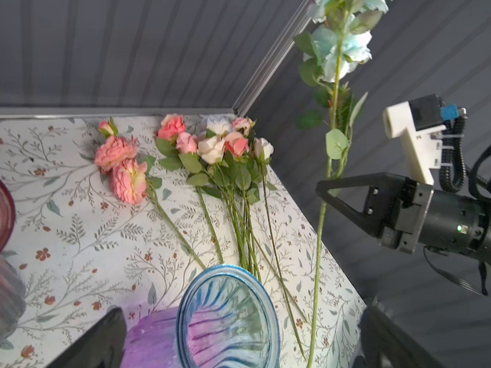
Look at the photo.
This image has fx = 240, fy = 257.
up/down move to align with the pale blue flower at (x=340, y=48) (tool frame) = 9 cm up
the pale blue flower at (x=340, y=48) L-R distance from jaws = 10 cm to the right
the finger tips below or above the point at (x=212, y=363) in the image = above
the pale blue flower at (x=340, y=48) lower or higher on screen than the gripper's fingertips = higher
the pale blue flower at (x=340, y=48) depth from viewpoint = 24 cm
